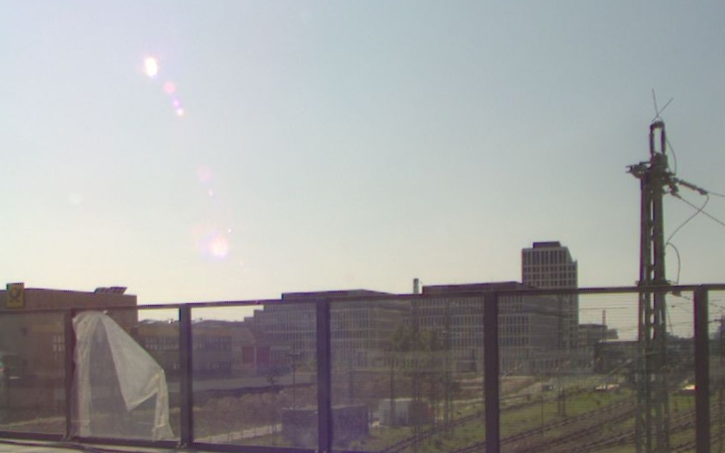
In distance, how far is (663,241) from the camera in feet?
65.3

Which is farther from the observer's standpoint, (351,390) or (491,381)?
(351,390)

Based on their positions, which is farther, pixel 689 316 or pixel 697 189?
pixel 697 189

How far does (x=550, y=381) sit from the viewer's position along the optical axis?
9.32 meters

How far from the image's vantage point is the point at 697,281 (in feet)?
29.7

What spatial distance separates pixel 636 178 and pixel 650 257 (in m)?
1.65

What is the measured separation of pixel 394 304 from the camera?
1013cm

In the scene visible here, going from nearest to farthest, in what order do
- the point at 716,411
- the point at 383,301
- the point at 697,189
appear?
the point at 716,411, the point at 383,301, the point at 697,189

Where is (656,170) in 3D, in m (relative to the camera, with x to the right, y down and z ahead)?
(6.10, -1.06, 19.74)

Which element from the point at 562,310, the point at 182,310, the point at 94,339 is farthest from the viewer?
the point at 94,339

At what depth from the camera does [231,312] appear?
10967 mm

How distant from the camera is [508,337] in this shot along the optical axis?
375 inches

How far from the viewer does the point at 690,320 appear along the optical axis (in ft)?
29.4

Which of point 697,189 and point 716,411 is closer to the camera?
point 716,411

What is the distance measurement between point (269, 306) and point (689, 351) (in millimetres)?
4686

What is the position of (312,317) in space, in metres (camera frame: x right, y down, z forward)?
(-0.60, 1.02, 10.43)

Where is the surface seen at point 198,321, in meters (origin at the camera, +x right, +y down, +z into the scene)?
(-2.09, 1.16, 11.16)

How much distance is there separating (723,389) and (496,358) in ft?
7.04

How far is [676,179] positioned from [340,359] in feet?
42.8

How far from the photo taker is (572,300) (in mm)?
9151

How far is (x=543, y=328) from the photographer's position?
30.7ft

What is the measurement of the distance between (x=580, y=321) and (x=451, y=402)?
62.2 inches

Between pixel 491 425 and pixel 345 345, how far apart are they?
1.98 m
